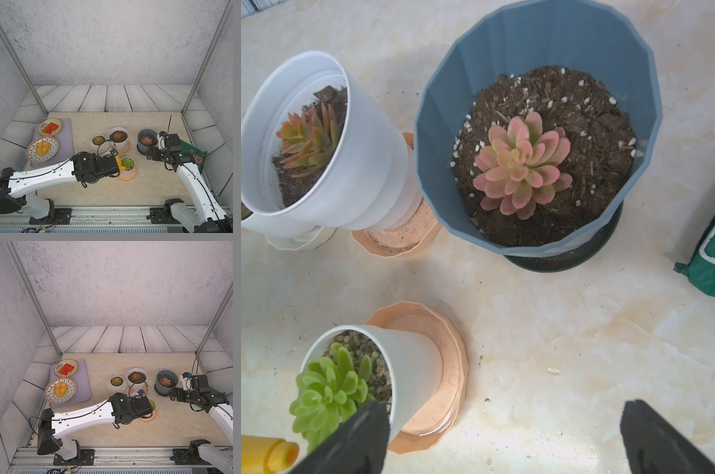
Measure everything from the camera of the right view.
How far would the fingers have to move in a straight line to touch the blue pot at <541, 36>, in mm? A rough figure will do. 188
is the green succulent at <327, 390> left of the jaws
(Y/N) Y
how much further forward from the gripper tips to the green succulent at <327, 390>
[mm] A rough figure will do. 54
